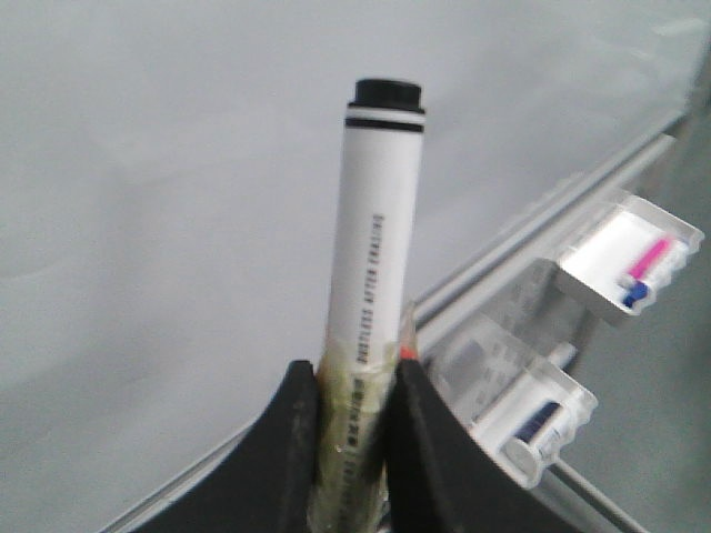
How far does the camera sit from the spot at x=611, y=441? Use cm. About 133.7 cm from the camera.
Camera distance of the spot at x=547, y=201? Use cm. Somewhere near 44.4 cm.
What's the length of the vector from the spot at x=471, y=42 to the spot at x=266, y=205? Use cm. About 13.3 cm.
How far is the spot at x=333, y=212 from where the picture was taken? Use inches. It's 9.7 in away.
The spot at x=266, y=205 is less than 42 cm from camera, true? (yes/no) Yes
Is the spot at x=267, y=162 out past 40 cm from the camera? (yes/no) No
